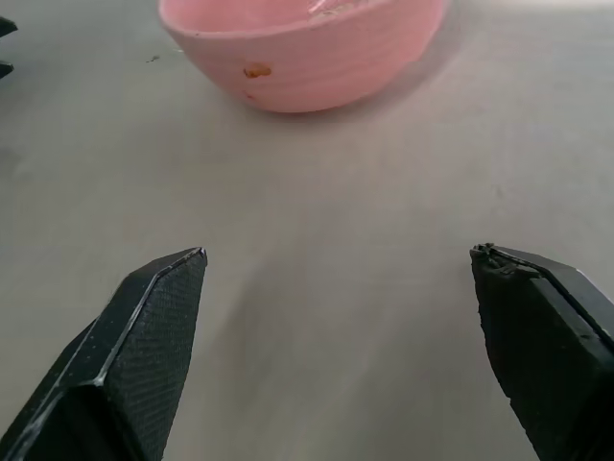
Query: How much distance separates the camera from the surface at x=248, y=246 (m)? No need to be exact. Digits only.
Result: 0.14
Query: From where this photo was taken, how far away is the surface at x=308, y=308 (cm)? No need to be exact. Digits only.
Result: 12
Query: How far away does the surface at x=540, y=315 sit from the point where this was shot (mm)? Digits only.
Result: 67
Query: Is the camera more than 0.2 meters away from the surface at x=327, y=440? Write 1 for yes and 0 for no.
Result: 0
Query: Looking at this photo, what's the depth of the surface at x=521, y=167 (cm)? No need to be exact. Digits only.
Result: 13
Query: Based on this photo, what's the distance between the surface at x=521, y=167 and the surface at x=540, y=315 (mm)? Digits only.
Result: 80
